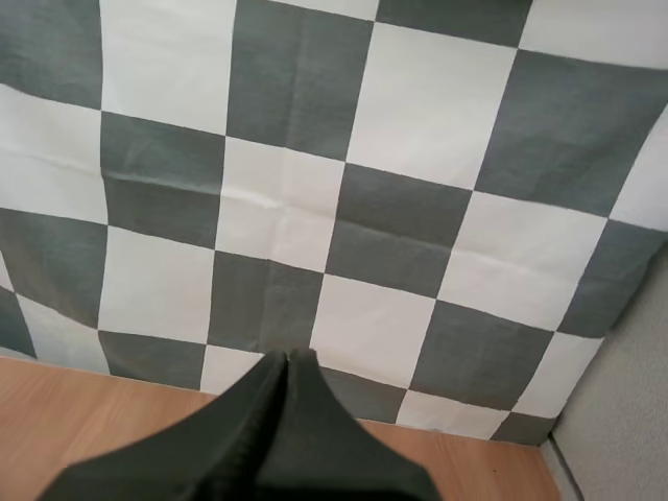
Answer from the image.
Please report the distance between the lens and the spot at <424, 405>.
(A) 36.4 cm
(B) 62.4 cm
(C) 21.2 cm
=> (B)
How far is the spot at <625, 331> to the spot at <526, 21>?
(A) 39.9 cm
(B) 25.6 cm
=> (A)
Tell me the distance between the spot at <21, 471> and the spot at <203, 218>.
(A) 19.8 cm
(B) 37.1 cm
=> (B)
